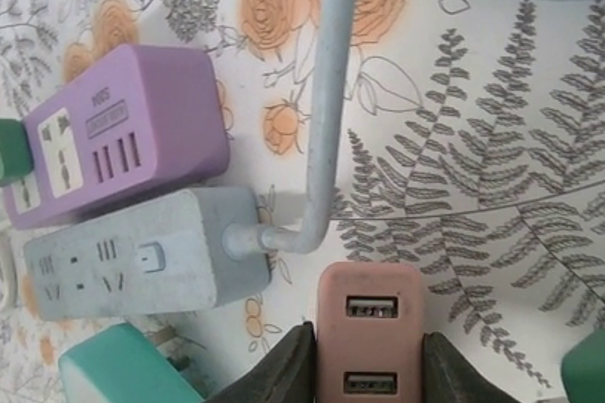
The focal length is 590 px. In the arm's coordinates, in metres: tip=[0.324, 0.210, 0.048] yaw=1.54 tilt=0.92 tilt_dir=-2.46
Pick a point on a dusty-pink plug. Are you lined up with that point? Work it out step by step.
Dusty-pink plug: at (372, 338)
Spot straight below the gripper: (369, 343)
Error right in the picture ≈ 0.008 m
Error up in the picture ≈ 0.005 m
Picture right, in the arm's axes = (cos(yaw), sin(yaw)) = (cos(1.54), sin(1.54)) = (0.031, 1.000)
Picture up, in the arm's axes = (-sin(yaw), cos(yaw)) = (-1.000, 0.031)
Move = error right × picture right + error up × picture up = 0.008 × (0.031, 1.000) + 0.005 × (-1.000, 0.031) = (-0.005, 0.008) m
Target = tip + move = (0.324, 0.210) + (-0.005, 0.008) = (0.319, 0.218) m
Distance to move = √((-0.005)² + 0.008²) = 0.009 m
Lined up (within 0.02 m)? 0.009 < 0.02, so yes
